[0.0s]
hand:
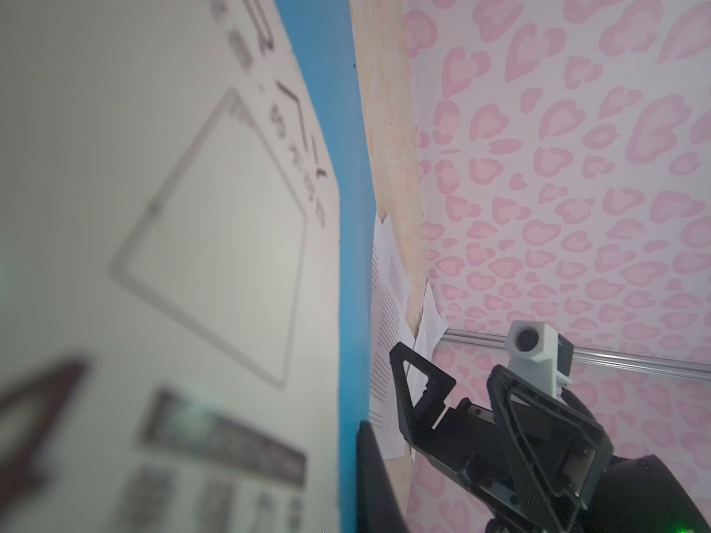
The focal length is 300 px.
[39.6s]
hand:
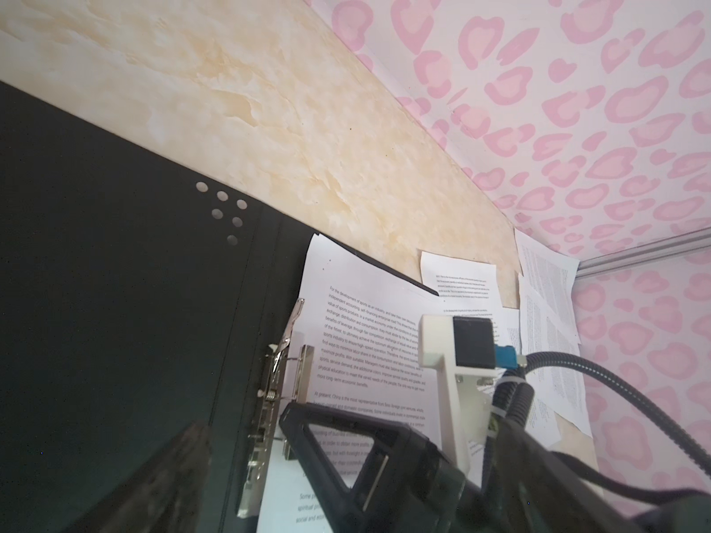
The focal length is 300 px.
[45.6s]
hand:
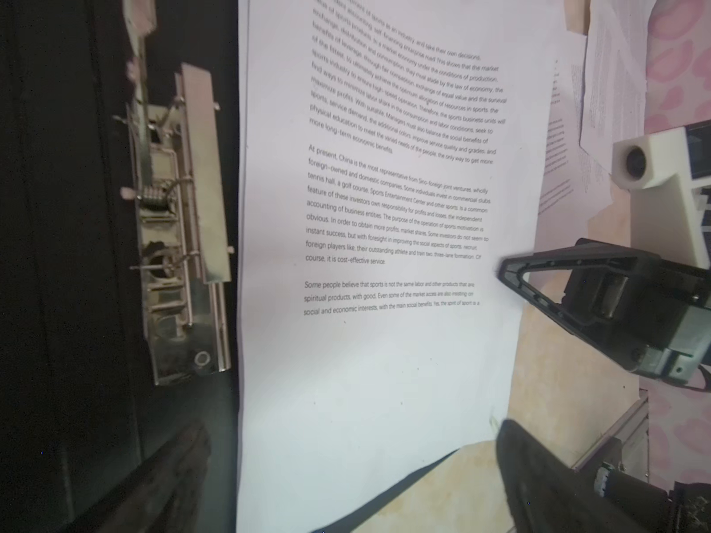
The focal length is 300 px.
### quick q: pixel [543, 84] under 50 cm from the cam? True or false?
True

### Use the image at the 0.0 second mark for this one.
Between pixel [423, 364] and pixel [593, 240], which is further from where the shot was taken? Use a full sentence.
Depth comparison of pixel [593, 240] and pixel [423, 364]: the farther is pixel [593, 240].

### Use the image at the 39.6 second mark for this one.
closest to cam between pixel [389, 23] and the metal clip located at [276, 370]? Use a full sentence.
Comparing how far pixel [389, 23] and the metal clip located at [276, 370] are from the camera, the nearer is the metal clip located at [276, 370].

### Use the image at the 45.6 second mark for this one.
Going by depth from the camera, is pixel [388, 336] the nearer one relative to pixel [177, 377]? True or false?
False

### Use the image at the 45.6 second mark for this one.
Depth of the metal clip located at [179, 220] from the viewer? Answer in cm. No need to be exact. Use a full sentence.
The depth of the metal clip located at [179, 220] is 11 cm.

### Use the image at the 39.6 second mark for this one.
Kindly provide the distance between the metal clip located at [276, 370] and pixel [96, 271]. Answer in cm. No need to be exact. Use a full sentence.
The metal clip located at [276, 370] and pixel [96, 271] sit about 13 cm from each other.

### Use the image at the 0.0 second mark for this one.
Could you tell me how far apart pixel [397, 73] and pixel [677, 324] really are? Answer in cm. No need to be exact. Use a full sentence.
The real-world distance between pixel [397, 73] and pixel [677, 324] is approximately 85 cm.

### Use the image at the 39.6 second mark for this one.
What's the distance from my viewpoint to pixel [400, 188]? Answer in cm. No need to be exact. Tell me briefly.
Pixel [400, 188] has a depth from the camera of 41 cm.

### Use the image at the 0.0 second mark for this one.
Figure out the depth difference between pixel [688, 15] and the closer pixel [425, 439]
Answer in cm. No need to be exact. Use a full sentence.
Along the optical axis, pixel [688, 15] is offset behind pixel [425, 439] by 13 cm.

